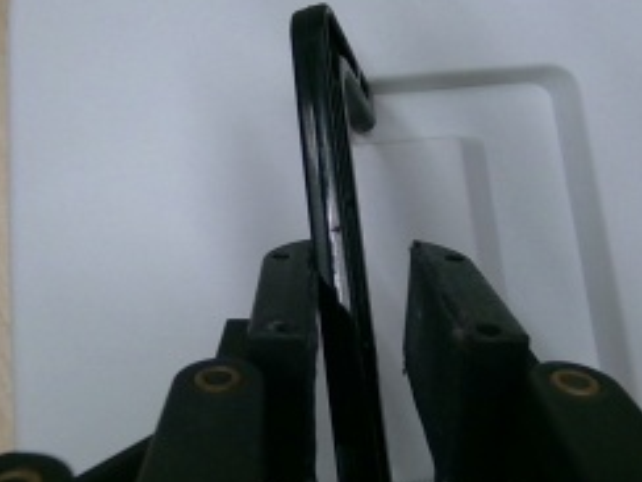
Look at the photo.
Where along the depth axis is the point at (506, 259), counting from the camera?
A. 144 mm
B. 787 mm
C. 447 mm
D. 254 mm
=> A
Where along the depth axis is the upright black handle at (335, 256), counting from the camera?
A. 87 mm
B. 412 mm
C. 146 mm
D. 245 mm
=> A
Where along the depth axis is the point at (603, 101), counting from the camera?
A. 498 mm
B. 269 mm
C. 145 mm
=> C
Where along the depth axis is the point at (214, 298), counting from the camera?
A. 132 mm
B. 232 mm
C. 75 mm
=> A
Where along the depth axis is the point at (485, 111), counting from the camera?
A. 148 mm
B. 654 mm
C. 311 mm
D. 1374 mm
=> A
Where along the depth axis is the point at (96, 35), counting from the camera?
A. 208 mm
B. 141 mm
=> B
